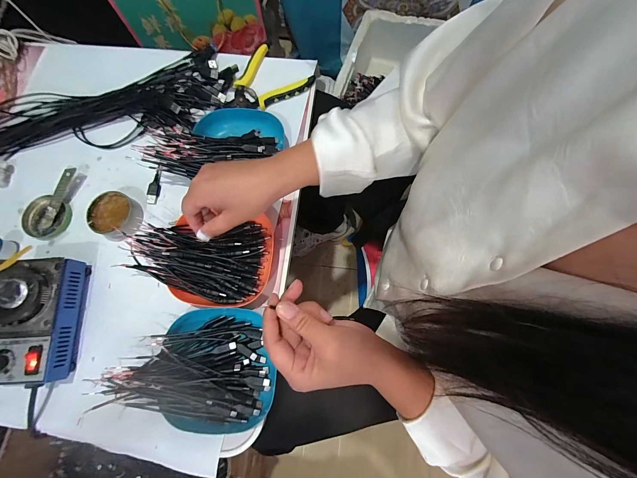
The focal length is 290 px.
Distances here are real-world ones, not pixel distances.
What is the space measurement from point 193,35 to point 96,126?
440 millimetres

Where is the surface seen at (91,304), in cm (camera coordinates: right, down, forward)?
(-31.8, 9.1, 40.2)

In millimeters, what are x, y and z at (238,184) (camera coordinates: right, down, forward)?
(-83, -57, 297)

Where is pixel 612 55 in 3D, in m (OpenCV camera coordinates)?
(0.160, -0.100, 0.155)

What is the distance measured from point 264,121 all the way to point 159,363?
1.177 feet

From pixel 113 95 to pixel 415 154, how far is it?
0.484 m

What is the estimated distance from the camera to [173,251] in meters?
0.364

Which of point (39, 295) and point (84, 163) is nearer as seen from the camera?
point (39, 295)

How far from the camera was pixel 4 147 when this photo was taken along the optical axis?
461 millimetres

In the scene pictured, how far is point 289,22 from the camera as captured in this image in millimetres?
808

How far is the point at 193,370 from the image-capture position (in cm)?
34.2

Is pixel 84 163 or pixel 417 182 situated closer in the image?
pixel 417 182

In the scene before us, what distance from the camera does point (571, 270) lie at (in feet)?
0.589

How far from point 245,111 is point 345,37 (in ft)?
2.051

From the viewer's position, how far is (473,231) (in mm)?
236

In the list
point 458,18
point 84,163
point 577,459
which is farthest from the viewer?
point 84,163

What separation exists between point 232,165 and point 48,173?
0.367 metres

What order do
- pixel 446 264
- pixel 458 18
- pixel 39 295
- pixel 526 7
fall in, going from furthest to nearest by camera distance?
pixel 39 295 → pixel 458 18 → pixel 446 264 → pixel 526 7

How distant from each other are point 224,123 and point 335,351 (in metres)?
0.373

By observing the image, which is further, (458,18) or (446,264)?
(458,18)

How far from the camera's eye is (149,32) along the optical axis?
2.281 feet

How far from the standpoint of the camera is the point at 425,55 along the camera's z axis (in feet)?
0.992

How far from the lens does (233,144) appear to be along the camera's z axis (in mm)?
411
